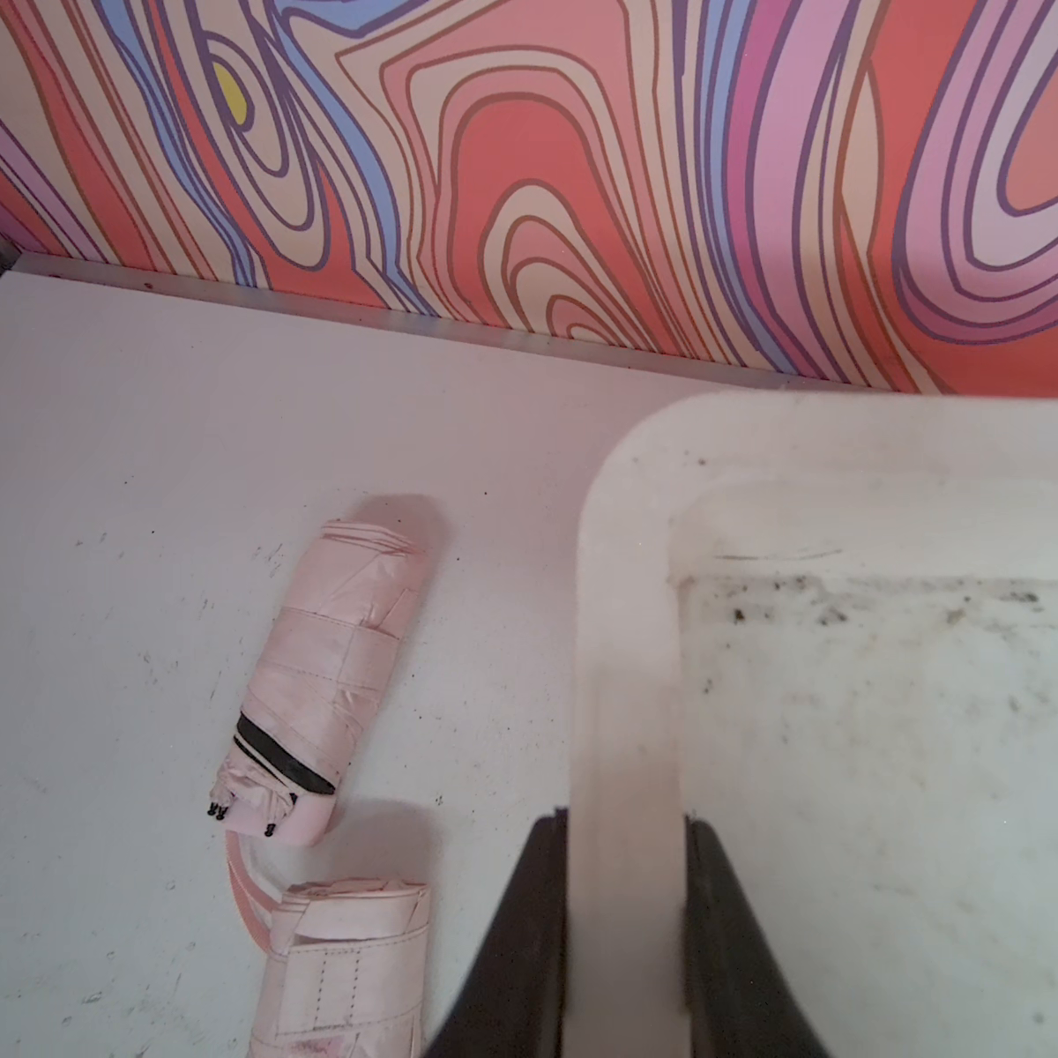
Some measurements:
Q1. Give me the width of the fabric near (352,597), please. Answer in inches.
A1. 2.6 inches

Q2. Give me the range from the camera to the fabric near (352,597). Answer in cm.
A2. 31.8 centimetres

